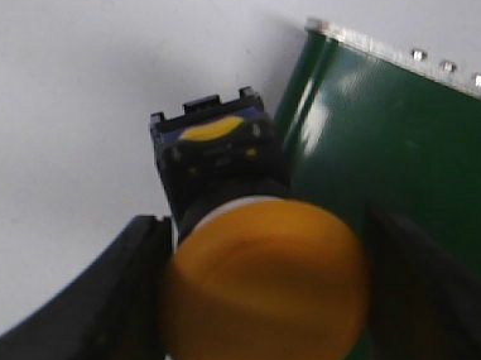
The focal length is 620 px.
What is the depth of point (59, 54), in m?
0.284
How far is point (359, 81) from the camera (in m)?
0.237
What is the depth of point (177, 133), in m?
0.145
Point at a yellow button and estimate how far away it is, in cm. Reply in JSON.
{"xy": [265, 291], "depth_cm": 10.3}
